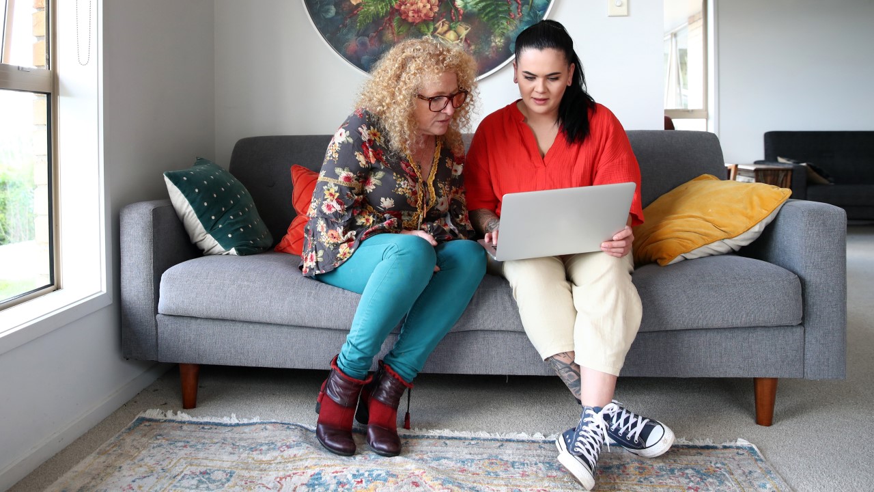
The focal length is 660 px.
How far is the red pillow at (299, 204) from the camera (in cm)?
220.1
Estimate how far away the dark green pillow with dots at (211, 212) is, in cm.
200.2
